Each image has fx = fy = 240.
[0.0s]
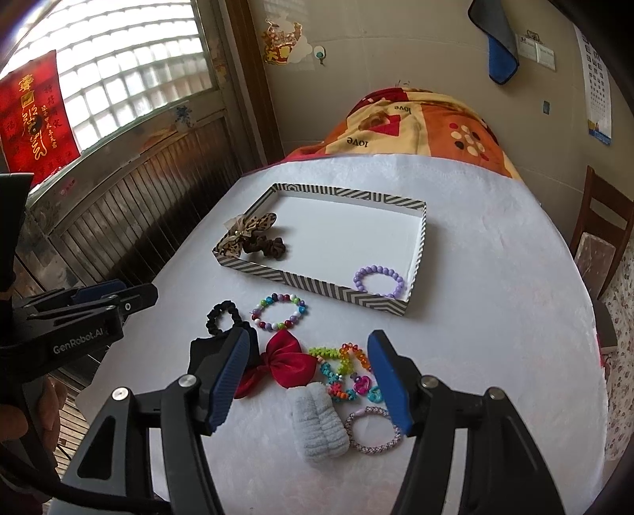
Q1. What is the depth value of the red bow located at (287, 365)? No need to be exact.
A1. about 0.26 m

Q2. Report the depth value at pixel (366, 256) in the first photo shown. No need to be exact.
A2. about 0.38 m

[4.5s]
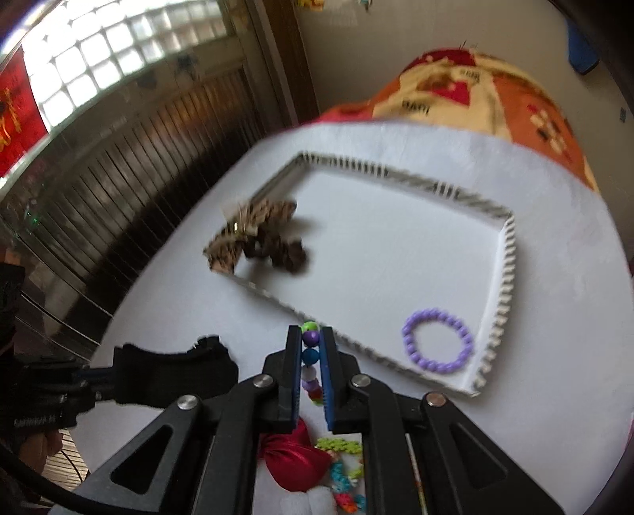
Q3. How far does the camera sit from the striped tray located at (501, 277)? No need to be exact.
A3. about 0.20 m

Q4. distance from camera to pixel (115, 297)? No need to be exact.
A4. about 0.39 m

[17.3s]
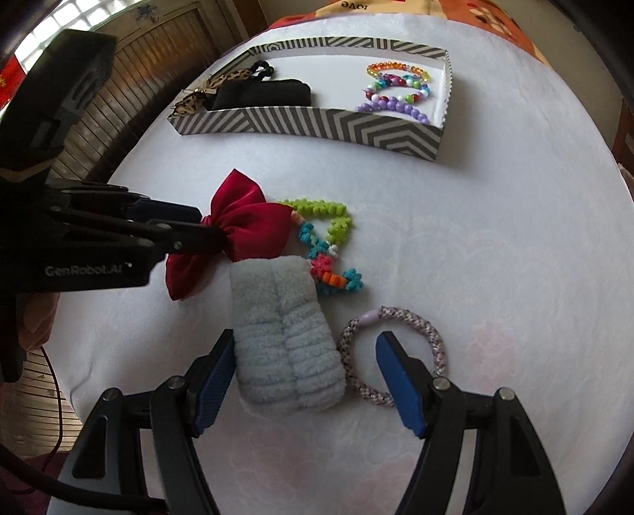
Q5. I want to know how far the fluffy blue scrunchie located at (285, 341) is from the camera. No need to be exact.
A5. about 0.11 m

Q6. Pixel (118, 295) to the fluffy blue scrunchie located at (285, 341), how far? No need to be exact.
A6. about 0.20 m

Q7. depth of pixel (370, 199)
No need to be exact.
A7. about 0.16 m

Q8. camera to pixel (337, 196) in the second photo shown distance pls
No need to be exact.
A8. about 0.34 m

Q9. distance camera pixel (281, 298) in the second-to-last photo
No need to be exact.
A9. about 0.27 m

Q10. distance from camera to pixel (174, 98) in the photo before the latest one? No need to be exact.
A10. about 0.35 m

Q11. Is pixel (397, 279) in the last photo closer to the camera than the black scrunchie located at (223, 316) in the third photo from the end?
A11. yes

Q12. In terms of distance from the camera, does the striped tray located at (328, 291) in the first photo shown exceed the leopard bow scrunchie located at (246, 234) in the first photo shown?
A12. no

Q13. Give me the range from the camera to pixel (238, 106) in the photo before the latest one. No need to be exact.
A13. about 0.51 m

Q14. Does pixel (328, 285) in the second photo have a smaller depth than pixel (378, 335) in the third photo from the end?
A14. no

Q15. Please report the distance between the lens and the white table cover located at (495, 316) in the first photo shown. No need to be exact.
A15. about 0.27 m

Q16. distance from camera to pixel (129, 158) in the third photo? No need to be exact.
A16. about 0.30 m

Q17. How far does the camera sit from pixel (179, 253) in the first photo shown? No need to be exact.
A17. about 0.48 m

